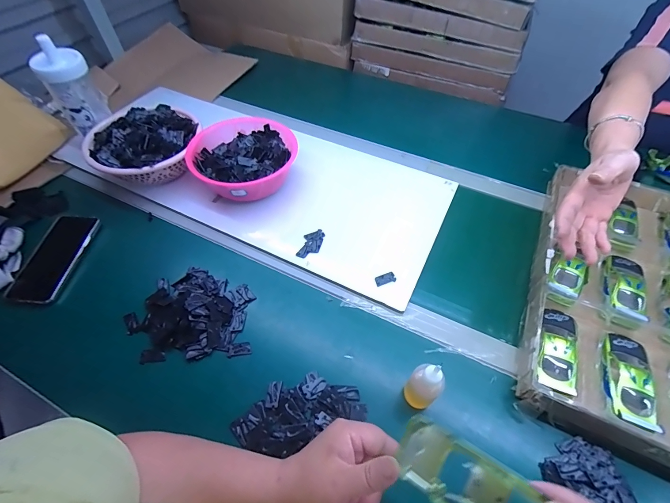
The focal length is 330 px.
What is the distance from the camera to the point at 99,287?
21.28 inches

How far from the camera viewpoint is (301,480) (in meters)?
0.298

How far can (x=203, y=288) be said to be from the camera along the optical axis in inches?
19.88

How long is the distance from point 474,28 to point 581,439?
2.896 feet

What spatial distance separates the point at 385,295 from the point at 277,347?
0.179 m

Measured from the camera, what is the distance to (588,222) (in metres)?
0.413

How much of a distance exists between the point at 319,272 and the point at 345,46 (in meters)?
0.738

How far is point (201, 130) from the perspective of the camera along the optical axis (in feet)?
2.041

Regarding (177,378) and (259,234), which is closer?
(177,378)

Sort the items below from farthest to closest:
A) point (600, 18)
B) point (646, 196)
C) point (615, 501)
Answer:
point (600, 18)
point (646, 196)
point (615, 501)

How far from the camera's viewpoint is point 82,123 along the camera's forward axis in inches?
23.81

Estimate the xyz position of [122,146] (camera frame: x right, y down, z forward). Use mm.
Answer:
(-369, -182, 573)

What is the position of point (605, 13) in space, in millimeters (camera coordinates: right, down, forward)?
(651, -571, 793)

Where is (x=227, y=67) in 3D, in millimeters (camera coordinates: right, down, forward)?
(-315, -538, 965)

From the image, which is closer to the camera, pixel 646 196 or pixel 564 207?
pixel 564 207

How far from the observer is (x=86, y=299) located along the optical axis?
1.725 feet

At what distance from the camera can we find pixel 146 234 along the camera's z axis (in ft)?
1.905

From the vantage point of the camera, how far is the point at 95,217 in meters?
0.572

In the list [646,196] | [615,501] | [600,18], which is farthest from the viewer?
[600,18]

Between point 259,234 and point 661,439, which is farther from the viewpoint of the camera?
point 259,234

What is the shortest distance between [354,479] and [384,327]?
22.6 centimetres

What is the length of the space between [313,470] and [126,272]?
456 mm

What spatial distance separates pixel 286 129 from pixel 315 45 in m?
0.502
